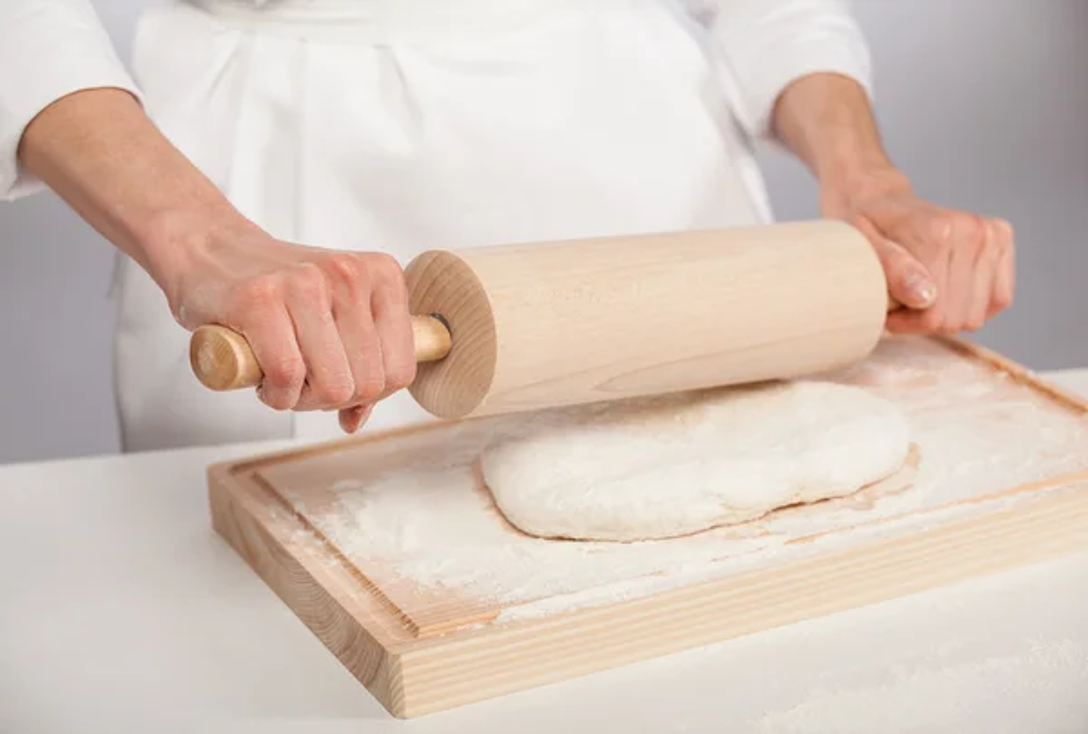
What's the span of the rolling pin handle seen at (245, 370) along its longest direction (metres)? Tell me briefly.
Approximately 0.12 meters.
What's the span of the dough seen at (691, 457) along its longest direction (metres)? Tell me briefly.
Approximately 0.22 meters.
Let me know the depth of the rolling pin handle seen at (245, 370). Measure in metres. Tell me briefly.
1.11 meters, roughly.
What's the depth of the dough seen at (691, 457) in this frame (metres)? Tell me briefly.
Around 1.23 meters.
